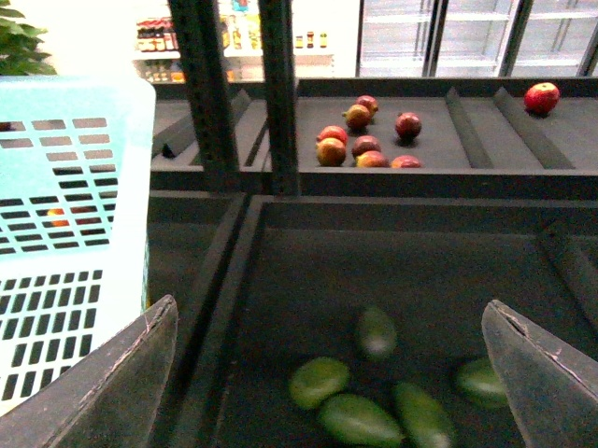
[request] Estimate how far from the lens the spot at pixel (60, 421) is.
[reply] 60 mm
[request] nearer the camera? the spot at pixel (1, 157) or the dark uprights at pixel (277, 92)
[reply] The spot at pixel (1, 157)
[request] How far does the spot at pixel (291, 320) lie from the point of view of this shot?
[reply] 586 mm
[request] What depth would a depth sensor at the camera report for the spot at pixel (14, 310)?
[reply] 367 mm
